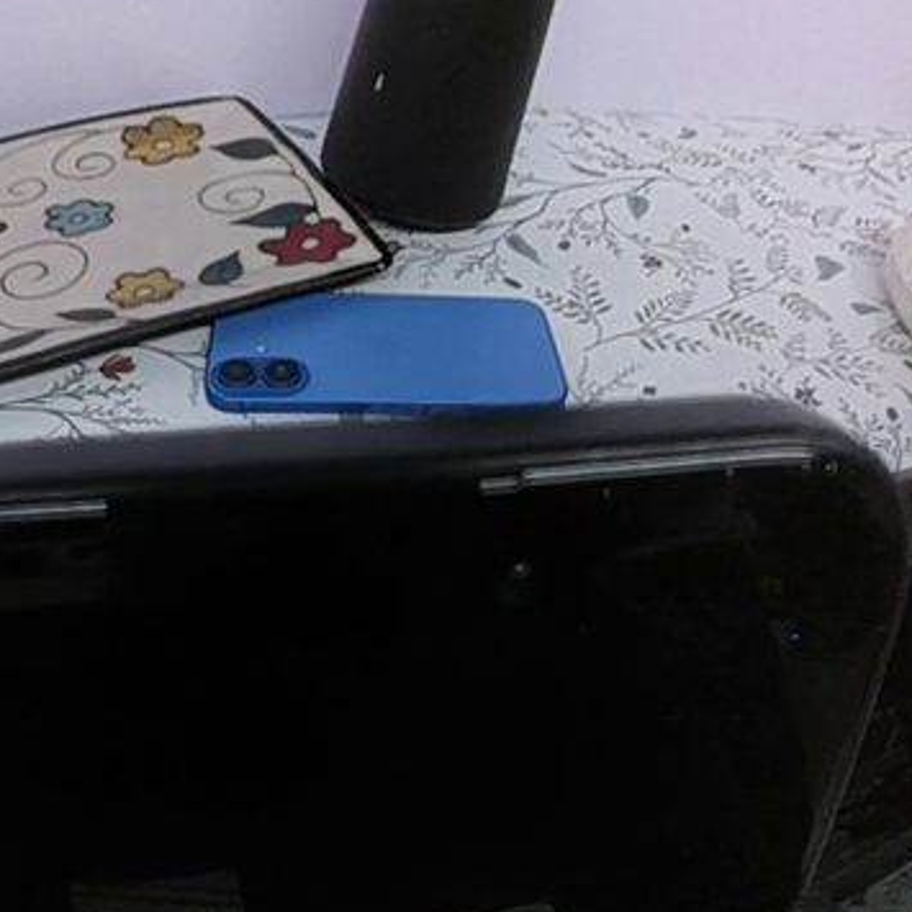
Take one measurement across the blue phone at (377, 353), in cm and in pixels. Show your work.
Actual span ~ 14.4 cm
Opposite edges: (211, 353), (556, 353)
Apparent span = 556 - 211 = 345 px
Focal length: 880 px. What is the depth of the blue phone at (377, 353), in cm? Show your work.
Depth = focal length * actual span / apparent span = 880 * 14.4 / 345 = 36.7 cm
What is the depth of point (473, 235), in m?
0.443
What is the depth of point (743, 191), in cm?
51.9
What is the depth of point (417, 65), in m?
0.375
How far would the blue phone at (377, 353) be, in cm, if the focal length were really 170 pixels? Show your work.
Depth = focal length * actual span / apparent span = 170 * 14.4 / 345 = 7.1 cm
